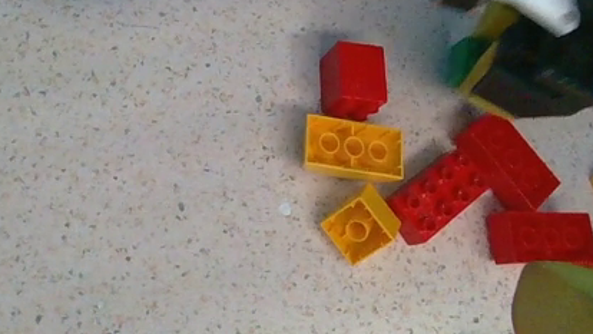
After mirroring the image left-to-right, which would appear higher, the yellow-orange brick at pixel [353, 146] or the smaller yellow brick at pixel [358, 222]?
A. the smaller yellow brick
B. the yellow-orange brick
B. the yellow-orange brick
Measuring in pixels up from the bottom edge of the photo, is the smaller yellow brick at pixel [358, 222] at a greater height than the red cube at pixel [353, 78]?
A. yes
B. no
B. no
